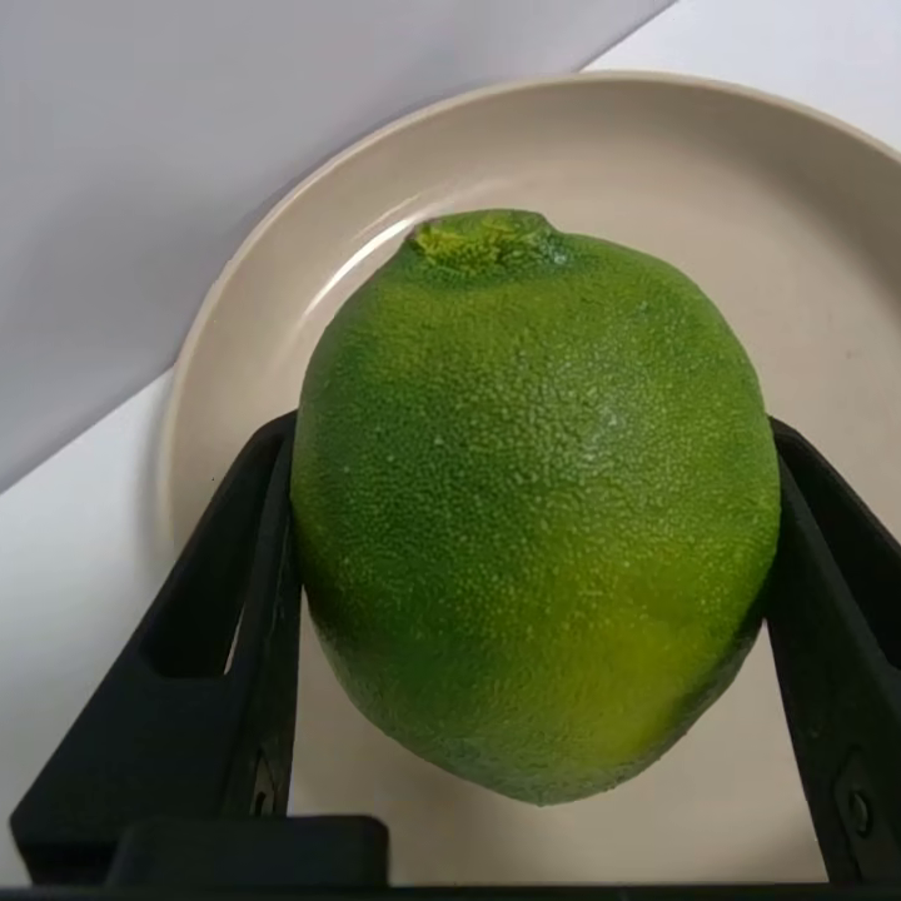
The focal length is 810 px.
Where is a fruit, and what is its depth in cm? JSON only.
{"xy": [534, 454], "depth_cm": 8.5}
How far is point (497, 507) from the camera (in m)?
0.09
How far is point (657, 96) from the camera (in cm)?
25.9
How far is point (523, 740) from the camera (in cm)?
9.2
